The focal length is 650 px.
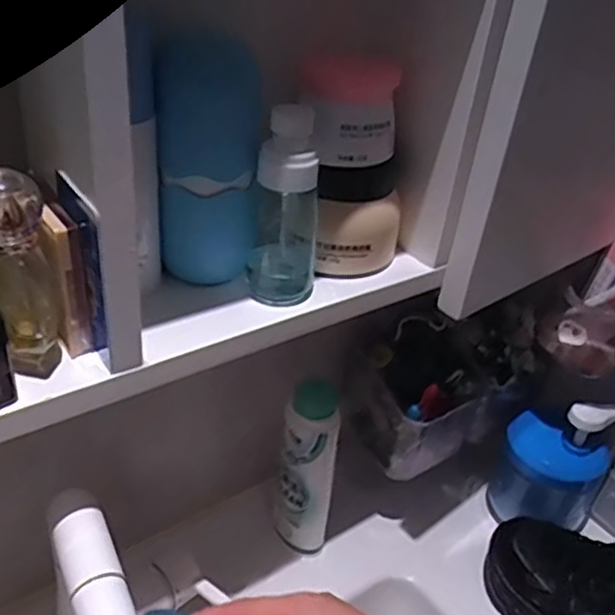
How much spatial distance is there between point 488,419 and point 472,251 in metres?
0.277

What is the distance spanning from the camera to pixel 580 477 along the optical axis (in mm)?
574

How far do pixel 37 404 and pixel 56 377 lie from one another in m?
0.018

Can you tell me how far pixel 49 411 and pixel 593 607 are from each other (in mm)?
440

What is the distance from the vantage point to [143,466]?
554mm

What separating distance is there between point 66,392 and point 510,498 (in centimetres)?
45.4

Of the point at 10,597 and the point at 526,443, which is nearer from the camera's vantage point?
the point at 10,597

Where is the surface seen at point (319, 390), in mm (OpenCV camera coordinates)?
(10, 64, 505)

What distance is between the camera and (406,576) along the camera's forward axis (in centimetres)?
57.4

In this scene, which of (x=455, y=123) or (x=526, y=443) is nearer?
(x=455, y=123)

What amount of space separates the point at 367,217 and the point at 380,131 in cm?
5.0

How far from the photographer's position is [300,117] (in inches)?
13.11

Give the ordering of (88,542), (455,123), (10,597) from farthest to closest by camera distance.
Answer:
(10,597), (455,123), (88,542)

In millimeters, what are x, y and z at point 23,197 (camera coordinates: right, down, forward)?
(-120, -47, 275)

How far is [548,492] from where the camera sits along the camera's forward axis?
1.888 ft

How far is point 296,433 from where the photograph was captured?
0.511 m

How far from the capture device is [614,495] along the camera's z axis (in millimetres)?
623

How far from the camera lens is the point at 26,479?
0.502m

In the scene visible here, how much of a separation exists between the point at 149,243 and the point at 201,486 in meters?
0.291

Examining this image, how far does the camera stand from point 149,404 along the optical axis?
555 millimetres

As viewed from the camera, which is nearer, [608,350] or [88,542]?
[88,542]

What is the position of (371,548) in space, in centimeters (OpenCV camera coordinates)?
(5.8, 22.0, 59.3)

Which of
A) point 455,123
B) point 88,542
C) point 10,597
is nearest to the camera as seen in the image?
point 88,542
